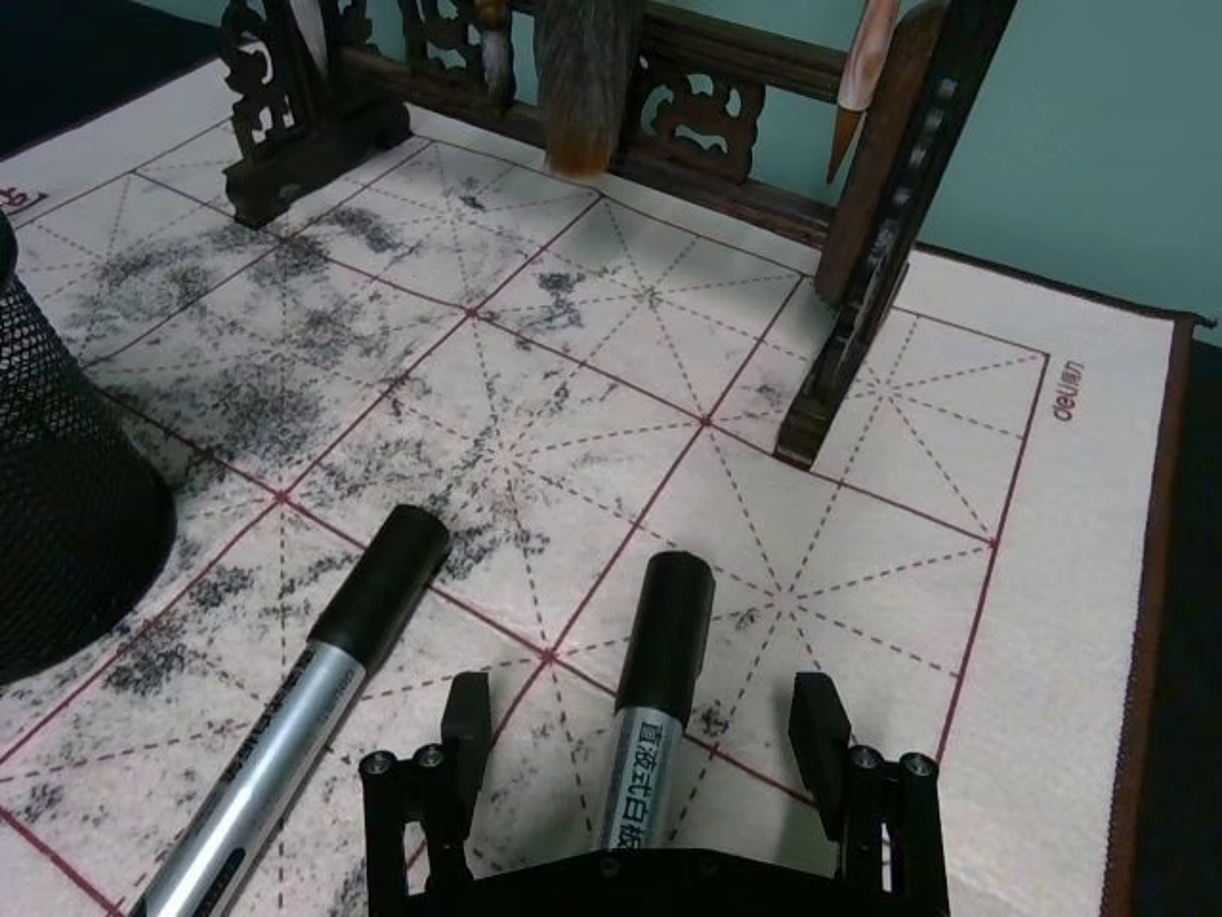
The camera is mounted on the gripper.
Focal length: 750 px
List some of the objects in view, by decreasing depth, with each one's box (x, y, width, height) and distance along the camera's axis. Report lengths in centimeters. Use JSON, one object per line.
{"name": "dark wooden brush rack", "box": [221, 0, 795, 466], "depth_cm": 24.2}
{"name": "silver black marker", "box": [130, 506, 321, 411], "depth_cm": 19.3}
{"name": "black mesh pen holder", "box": [0, 214, 176, 470], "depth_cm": 18.9}
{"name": "calligraphy brush", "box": [827, 0, 72, 183], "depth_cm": 18.9}
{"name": "silver black marker", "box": [594, 552, 120, 298], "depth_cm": 18.7}

